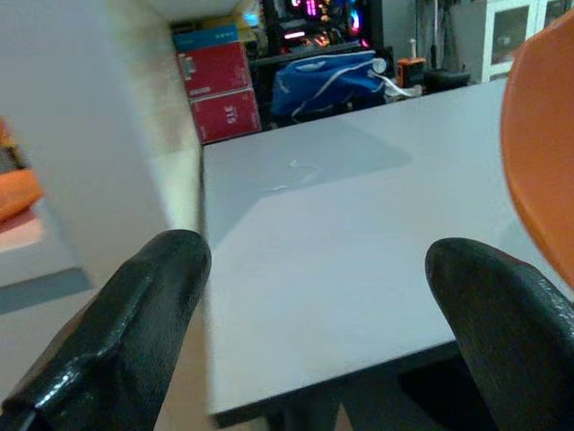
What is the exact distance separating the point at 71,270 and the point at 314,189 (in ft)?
0.97

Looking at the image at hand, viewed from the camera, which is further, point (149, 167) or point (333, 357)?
point (149, 167)

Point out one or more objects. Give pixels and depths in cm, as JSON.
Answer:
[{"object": "blue bag", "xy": [327, 77], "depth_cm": 91.7}]

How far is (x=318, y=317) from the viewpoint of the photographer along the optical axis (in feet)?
0.91

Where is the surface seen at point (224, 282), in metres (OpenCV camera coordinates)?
(-0.062, 0.064, 0.338)

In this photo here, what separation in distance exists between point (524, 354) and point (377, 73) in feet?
3.27

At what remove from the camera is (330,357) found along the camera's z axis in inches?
9.54

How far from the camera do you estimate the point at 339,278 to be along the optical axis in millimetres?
310

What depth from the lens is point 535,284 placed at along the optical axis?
68mm

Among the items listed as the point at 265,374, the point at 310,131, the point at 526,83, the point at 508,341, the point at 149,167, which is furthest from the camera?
the point at 310,131

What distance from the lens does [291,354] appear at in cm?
25.1

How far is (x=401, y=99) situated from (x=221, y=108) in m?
0.48

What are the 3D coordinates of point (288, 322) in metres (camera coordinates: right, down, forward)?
(-0.002, 0.083, 0.276)

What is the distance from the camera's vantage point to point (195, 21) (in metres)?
0.91

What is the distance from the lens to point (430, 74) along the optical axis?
1.01m

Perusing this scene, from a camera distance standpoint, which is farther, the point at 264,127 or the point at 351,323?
the point at 264,127

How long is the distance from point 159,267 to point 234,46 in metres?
0.87

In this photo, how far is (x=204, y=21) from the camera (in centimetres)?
92.5
